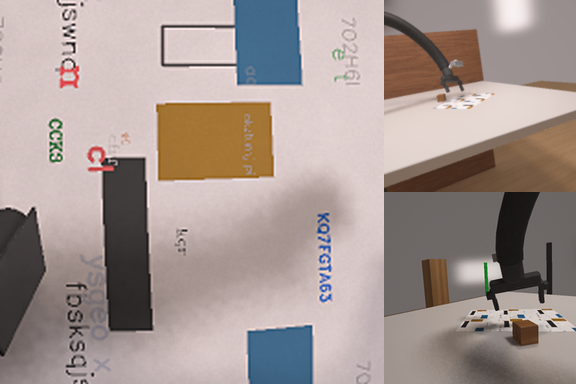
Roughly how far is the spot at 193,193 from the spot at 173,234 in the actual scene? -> 14 mm
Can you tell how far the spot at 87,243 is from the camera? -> 171 mm
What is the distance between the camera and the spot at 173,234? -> 174 mm
